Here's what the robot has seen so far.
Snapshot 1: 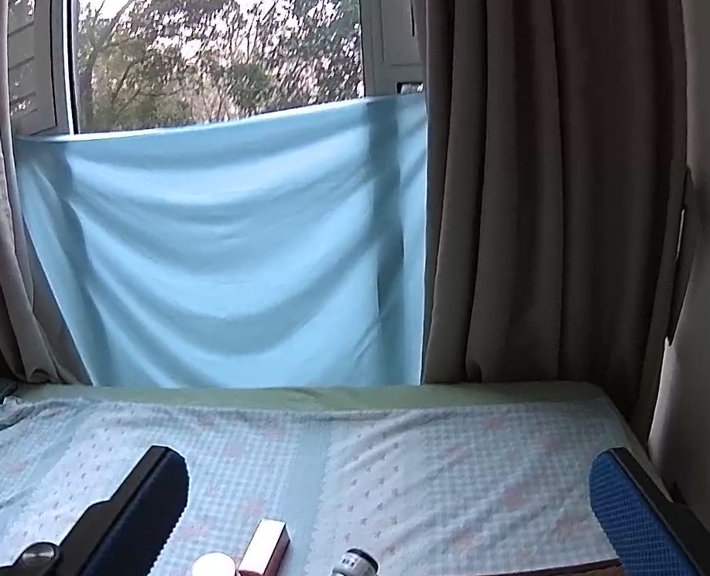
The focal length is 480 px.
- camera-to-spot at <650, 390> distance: 36.1 in
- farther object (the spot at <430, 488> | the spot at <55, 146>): the spot at <55, 146>
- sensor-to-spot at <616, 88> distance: 30.9 in
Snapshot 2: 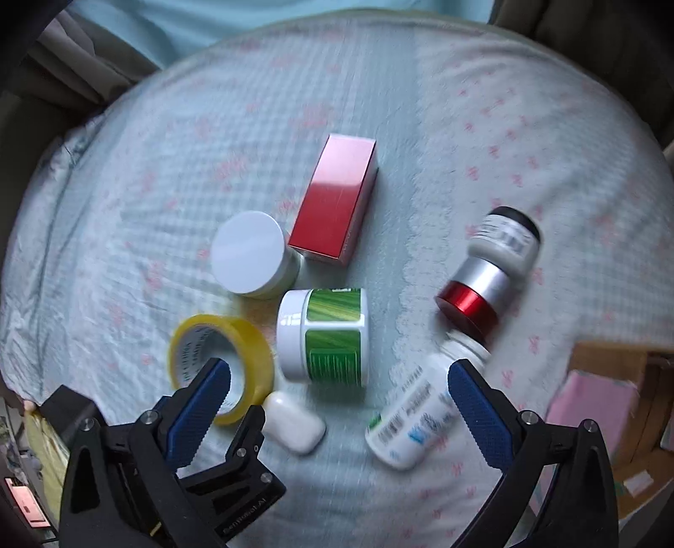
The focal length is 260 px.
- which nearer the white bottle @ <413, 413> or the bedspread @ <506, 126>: the white bottle
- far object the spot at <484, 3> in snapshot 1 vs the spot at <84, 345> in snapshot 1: the spot at <84, 345> in snapshot 1
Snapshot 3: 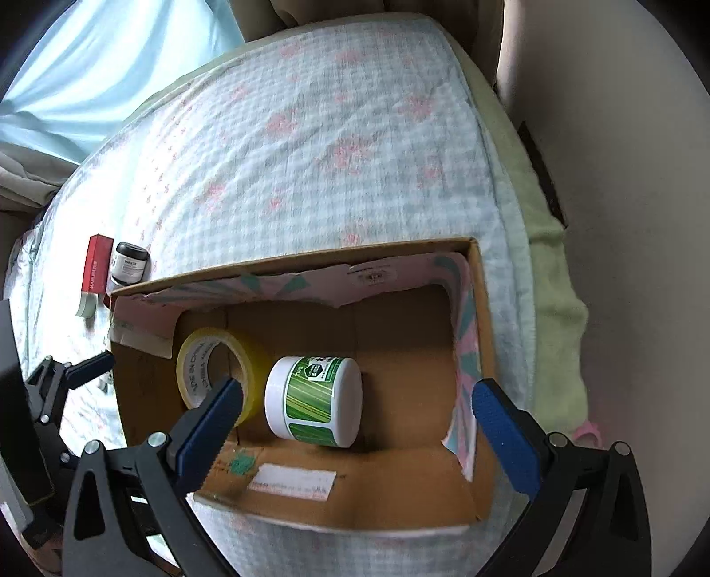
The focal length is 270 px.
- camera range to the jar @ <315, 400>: 6.7 in
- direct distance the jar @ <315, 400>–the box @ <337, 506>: 3.0 in
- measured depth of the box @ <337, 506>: 5.7 in
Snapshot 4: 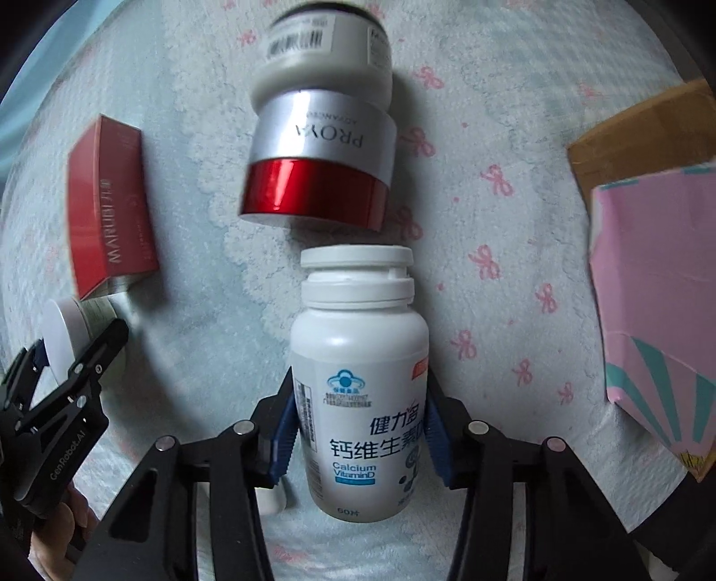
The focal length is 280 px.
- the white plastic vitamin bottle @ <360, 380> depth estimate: 3.0 in
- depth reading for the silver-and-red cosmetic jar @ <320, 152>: 2.7 in
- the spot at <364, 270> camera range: 3.2 in
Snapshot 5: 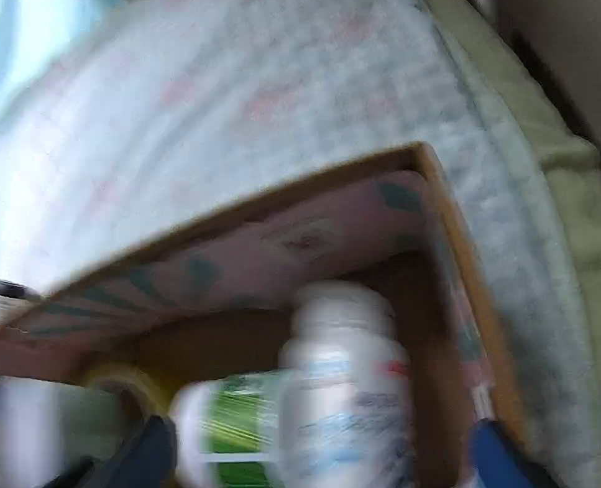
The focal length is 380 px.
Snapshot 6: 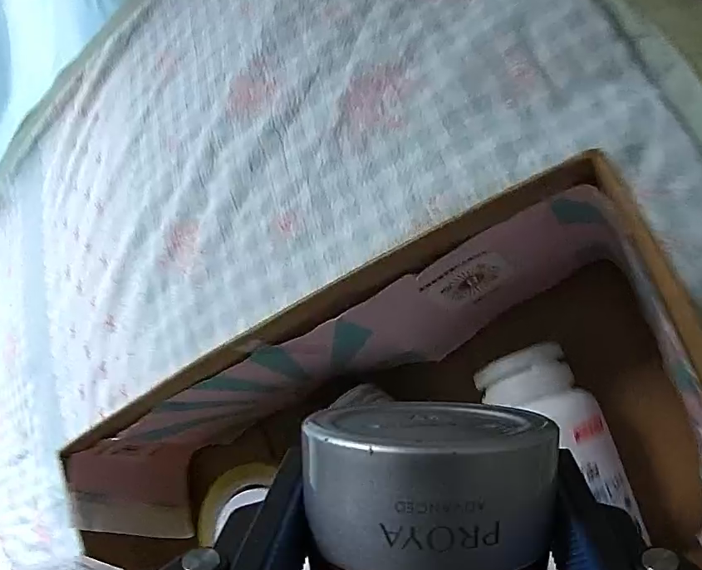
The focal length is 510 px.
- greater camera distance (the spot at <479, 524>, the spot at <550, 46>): the spot at <550, 46>
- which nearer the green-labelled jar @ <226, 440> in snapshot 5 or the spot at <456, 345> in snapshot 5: the green-labelled jar @ <226, 440> in snapshot 5
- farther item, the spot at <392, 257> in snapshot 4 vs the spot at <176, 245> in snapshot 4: the spot at <176, 245> in snapshot 4
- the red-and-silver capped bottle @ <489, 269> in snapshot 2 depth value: 6.0 in
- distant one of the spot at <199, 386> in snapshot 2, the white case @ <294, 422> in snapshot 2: the white case @ <294, 422> in snapshot 2
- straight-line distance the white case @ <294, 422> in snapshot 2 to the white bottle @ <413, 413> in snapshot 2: 3.8 in
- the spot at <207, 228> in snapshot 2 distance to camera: 9.7 in
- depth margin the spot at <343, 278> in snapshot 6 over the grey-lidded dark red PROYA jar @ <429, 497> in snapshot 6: 3.4 in
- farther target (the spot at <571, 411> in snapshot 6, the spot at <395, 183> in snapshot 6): the spot at <395, 183> in snapshot 6
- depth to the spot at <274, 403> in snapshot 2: 7.8 in
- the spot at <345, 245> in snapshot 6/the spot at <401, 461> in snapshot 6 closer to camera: the spot at <401, 461> in snapshot 6
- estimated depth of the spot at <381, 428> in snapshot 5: 5.8 in
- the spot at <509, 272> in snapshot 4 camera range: 4.4 in
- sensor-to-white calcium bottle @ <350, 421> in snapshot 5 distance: 5.9 in
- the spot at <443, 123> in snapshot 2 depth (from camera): 8.3 in
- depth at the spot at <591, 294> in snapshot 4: 4.3 in
